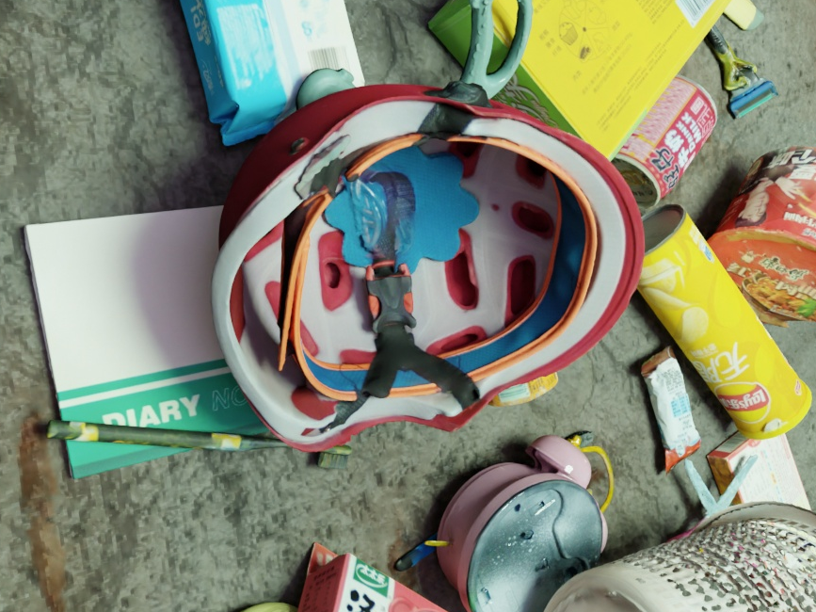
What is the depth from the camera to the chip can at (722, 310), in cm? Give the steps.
Opposite edges: (642, 217), (790, 430)
Real size across the line of sight ≈ 21.8 cm
Apparent size = √((790 - 642)² + (430 - 217)²) = 259 px
Focal length ≈ 860 px
Depth = focal length × real size / apparent size = 860 × 21.8 / 259 = 72.4 cm
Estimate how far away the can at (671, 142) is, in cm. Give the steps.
Opposite edges: (704, 89), (631, 191)
Real size across the line of sight ≈ 10.1 cm
Apparent size = √((704 - 631)² + (191 - 89)²) = 125 px
Depth = focal length × real size / apparent size = 860 × 10.1 / 125 = 69.5 cm
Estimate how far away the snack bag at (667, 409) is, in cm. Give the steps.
Opposite edges: (657, 352), (684, 458)
Real size across the line of sight ≈ 9.3 cm
Apparent size = √((684 - 657)² + (458 - 352)²) = 109 px
Depth = focal length × real size / apparent size = 860 × 9.3 / 109 = 73.4 cm
